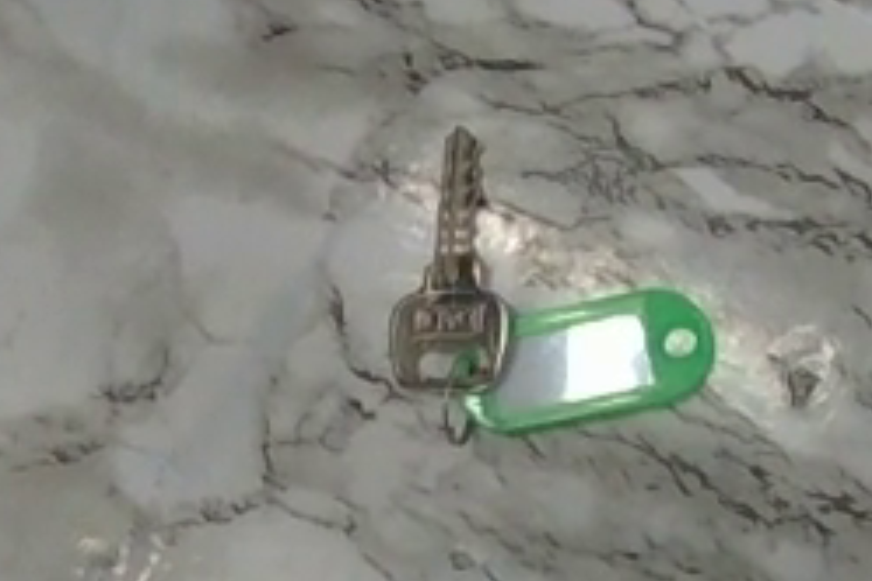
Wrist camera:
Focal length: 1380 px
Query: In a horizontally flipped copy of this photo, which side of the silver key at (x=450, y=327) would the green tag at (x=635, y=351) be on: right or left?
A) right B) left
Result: B
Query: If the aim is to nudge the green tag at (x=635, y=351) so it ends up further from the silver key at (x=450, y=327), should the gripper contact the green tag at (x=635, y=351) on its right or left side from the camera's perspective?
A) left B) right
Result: A
